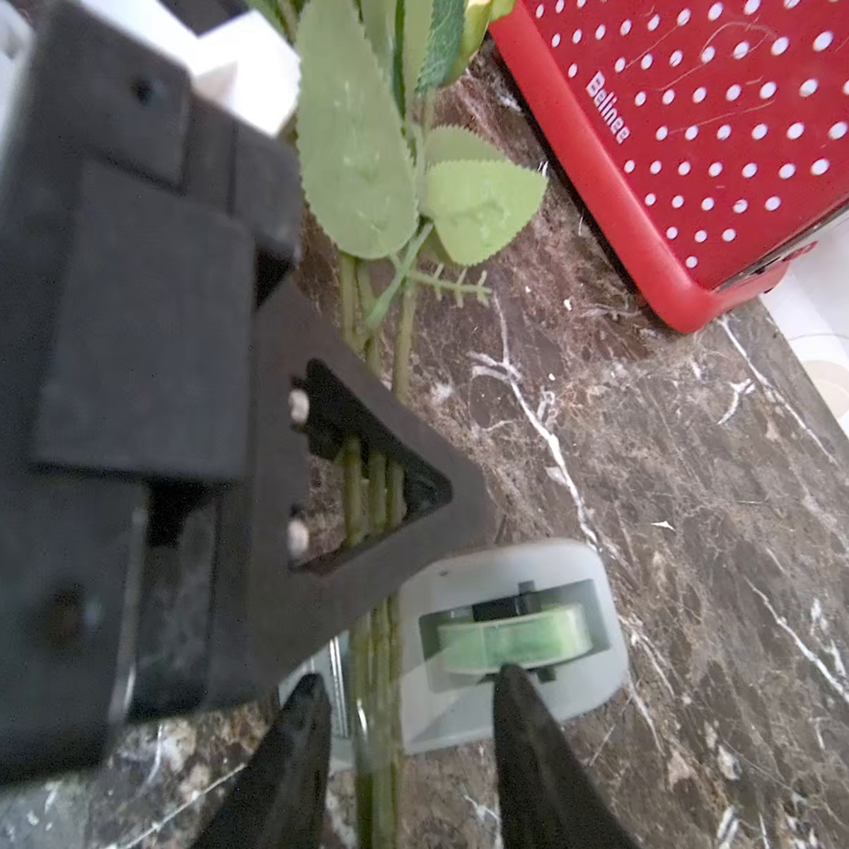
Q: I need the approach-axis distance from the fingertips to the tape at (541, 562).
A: That'd be 2.7 inches.
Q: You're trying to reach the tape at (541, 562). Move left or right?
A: Going by the photo, right.
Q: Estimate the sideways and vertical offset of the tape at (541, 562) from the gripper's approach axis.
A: Go 1.8 inches to the right and 1.1 inches down.
